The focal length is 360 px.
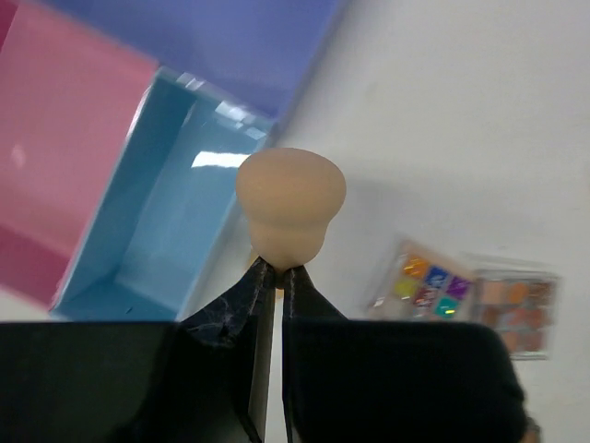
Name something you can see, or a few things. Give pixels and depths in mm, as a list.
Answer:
- peach egg-shaped sponge (290, 198): 128 mm
- multicolour palette (470, 296): 285 mm

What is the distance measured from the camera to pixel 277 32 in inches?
10.63

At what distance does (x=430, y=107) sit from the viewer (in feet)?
0.909

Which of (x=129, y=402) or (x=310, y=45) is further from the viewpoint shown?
(x=310, y=45)

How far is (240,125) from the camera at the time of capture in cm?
27.6

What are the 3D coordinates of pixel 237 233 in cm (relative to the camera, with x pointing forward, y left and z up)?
(29.0, 4.6, -0.7)

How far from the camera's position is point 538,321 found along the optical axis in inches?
11.22

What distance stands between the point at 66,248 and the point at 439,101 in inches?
12.45

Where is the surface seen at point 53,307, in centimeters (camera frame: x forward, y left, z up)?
(22.1, 14.9, -5.1)

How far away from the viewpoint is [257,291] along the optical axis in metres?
0.103

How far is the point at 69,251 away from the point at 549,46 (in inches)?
15.97

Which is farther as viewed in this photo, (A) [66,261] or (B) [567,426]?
(B) [567,426]

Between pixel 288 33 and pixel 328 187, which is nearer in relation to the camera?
pixel 328 187

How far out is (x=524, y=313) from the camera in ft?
0.923

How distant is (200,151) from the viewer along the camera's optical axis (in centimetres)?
27.9

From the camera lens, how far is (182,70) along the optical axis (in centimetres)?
27.2

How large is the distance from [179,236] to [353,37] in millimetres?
204

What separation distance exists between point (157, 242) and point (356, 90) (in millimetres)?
195
